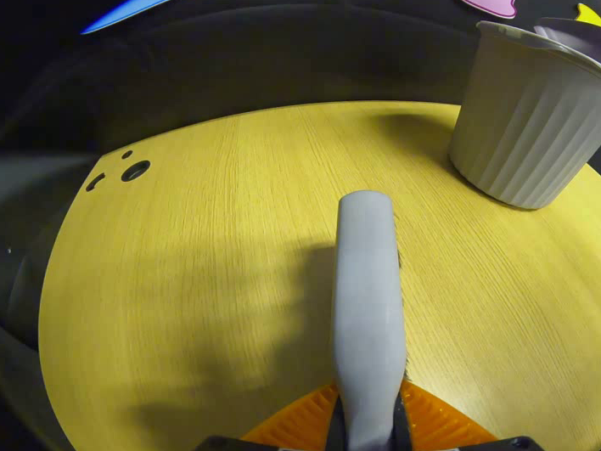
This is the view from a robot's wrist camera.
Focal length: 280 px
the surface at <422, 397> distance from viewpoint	99 mm
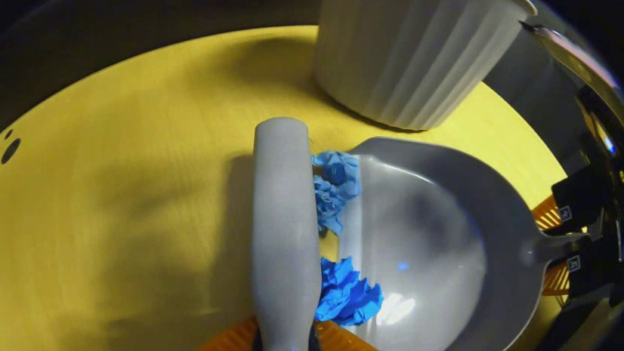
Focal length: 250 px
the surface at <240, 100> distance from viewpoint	280 mm
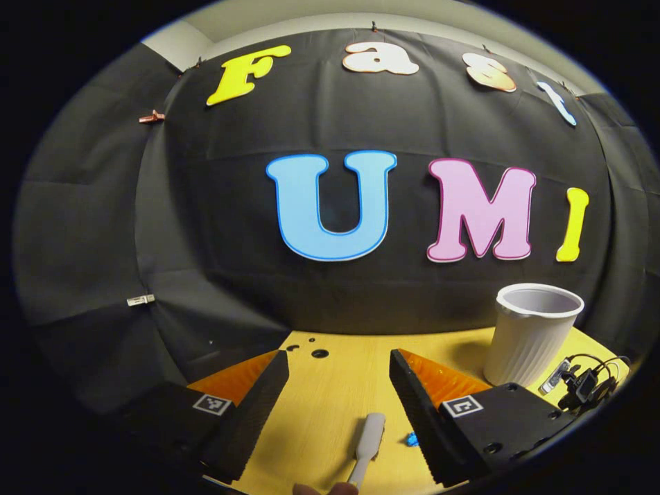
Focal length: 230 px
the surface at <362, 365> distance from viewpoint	505 mm
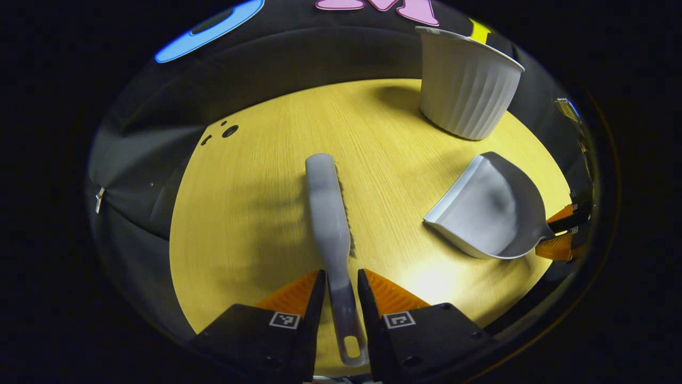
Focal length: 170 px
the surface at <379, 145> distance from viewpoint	271 mm
